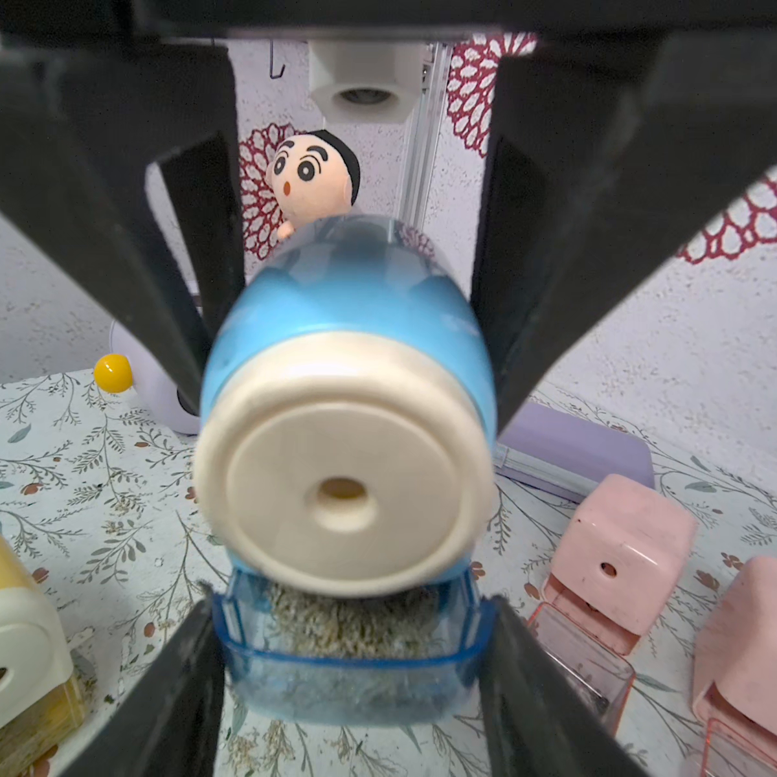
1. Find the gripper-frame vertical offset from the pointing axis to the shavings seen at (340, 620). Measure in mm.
up by 12 millimetres
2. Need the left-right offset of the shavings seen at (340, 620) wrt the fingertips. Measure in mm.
left by 3 millimetres
